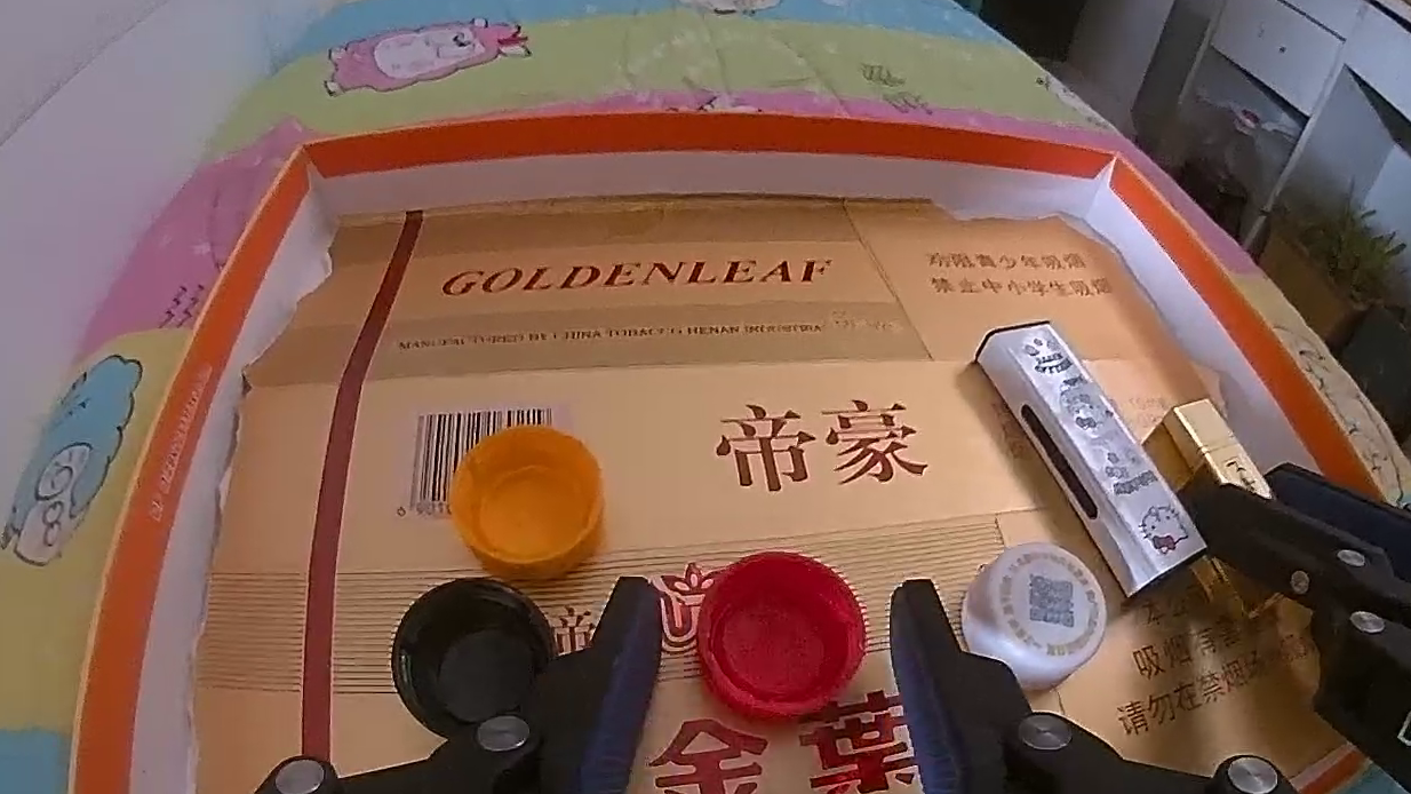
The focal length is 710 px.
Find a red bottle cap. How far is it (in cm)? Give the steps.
Location: (783, 633)
Edge pixels: (695, 636), (866, 636)
Apparent span = 866 − 695 = 171 px
Real span ≈ 3.1 cm
Distance = focal length × real span / apparent span = 710 × 3.1 / 171 = 12.9 cm
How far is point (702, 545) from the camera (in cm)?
14.2
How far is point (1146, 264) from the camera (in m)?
0.24
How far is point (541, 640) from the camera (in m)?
0.12
